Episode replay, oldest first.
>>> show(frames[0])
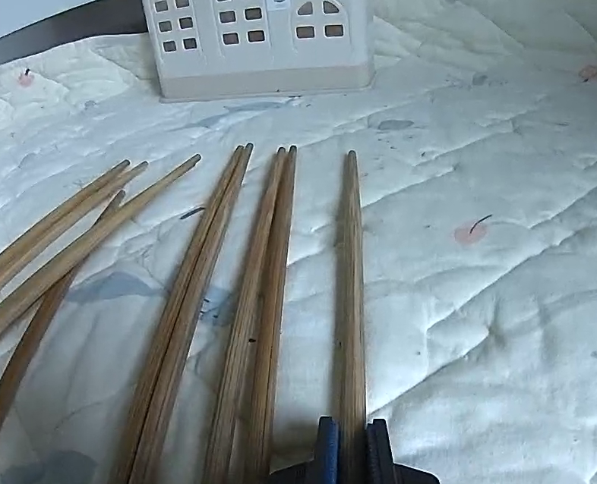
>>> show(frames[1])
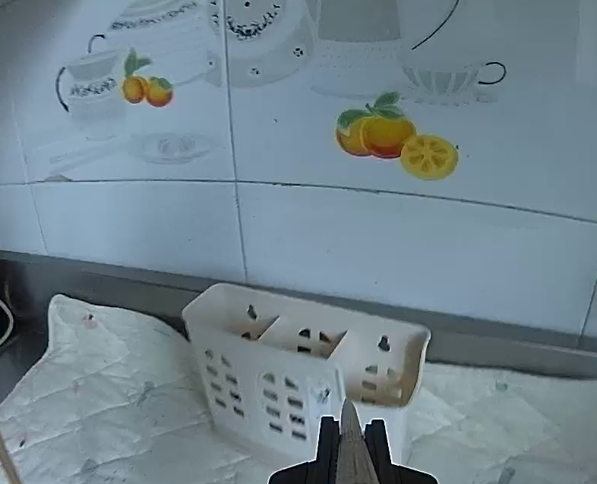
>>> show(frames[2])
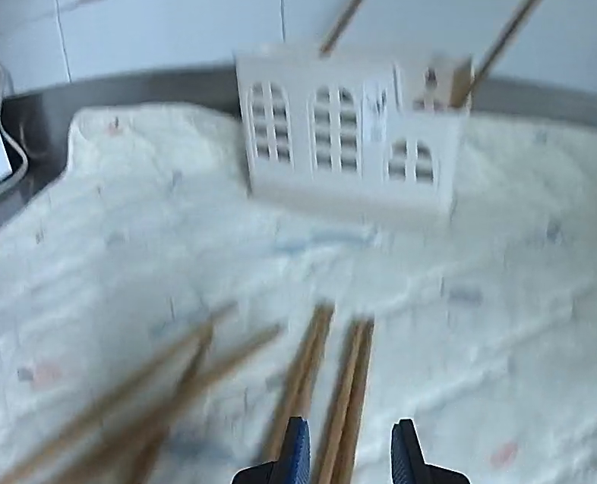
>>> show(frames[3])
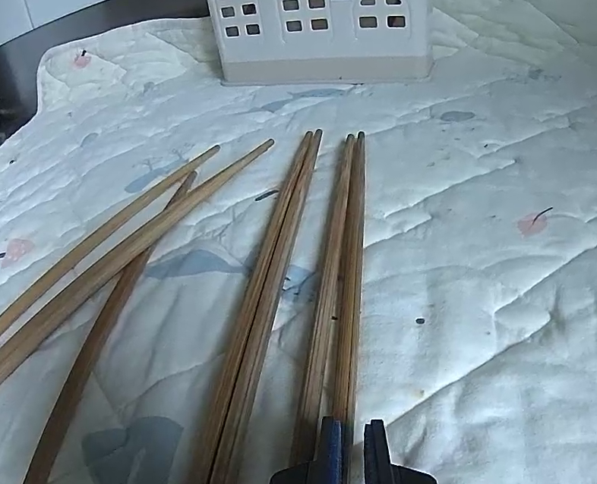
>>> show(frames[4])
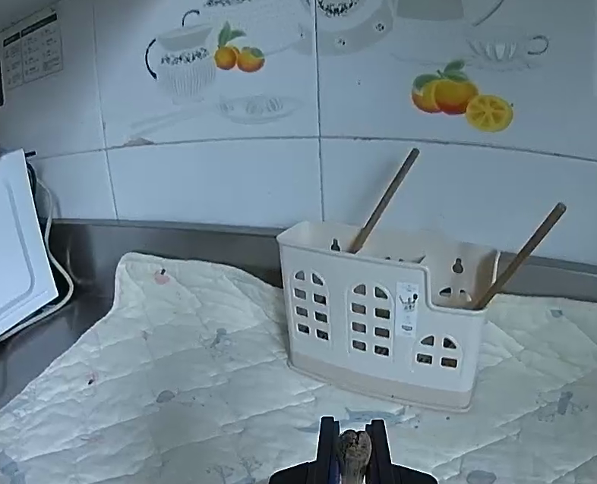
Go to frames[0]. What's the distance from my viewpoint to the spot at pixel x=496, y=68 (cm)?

39.3 centimetres

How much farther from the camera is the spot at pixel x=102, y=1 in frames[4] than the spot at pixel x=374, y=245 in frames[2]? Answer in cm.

17.8 centimetres

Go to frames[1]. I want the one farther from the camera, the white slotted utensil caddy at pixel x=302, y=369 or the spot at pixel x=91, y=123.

the spot at pixel x=91, y=123

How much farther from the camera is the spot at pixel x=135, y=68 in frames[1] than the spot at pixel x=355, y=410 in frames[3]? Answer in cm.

29.1 centimetres

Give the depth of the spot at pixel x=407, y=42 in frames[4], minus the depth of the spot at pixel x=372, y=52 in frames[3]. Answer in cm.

6.6 centimetres

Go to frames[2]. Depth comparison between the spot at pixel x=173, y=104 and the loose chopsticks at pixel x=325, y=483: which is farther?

the spot at pixel x=173, y=104

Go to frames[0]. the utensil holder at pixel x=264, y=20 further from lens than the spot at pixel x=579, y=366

yes

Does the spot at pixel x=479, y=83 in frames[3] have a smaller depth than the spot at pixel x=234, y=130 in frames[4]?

yes

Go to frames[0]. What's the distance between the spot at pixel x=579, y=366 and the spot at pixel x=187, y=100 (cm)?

37.4 centimetres

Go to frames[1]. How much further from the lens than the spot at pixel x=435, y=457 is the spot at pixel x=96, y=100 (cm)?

7.8 centimetres

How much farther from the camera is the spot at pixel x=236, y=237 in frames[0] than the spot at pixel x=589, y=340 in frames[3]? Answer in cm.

7.2 centimetres

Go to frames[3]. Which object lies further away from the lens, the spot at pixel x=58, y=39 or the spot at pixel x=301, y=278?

the spot at pixel x=58, y=39

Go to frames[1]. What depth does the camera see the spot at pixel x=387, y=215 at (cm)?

39.4 centimetres

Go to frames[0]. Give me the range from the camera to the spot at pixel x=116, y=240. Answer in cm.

22.5 centimetres

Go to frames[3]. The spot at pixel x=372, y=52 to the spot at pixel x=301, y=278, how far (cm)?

24.7 centimetres

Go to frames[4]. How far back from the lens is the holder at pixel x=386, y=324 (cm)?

39.5 centimetres

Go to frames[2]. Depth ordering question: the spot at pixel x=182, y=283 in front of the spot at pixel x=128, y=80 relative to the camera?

yes

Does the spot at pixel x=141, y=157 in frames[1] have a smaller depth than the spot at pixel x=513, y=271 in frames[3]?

no

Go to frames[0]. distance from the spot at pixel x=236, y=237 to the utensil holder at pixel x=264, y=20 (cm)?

21.9 centimetres

